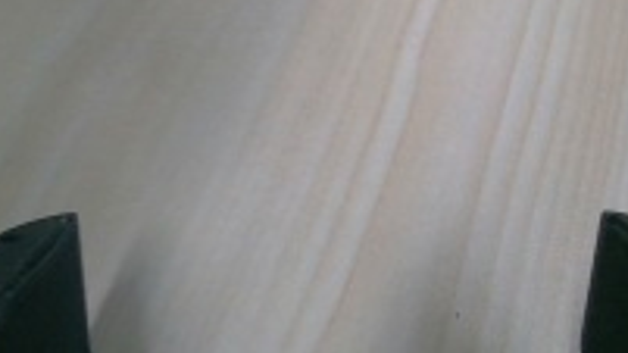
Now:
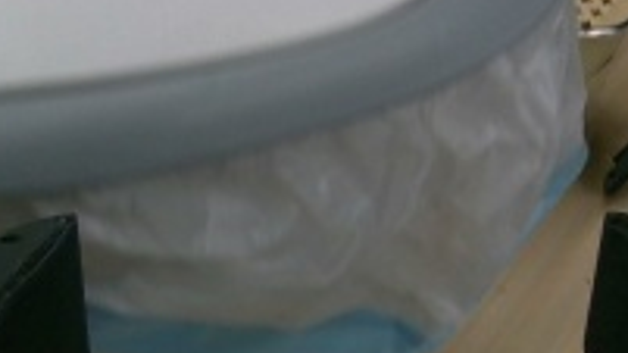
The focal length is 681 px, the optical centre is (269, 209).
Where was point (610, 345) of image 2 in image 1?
on the gripper
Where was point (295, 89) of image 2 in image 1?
out of view
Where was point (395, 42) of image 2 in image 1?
out of view
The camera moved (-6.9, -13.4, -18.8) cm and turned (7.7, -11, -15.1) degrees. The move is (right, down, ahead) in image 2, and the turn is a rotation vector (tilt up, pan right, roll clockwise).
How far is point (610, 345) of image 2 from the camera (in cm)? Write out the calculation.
Match in image 1: it moves with the camera, so can't triangulate
Estimated depth: about 9.2 cm
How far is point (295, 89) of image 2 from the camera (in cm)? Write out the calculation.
Match in image 1: out of view, so can't triangulate
Estimated depth: about 12.5 cm
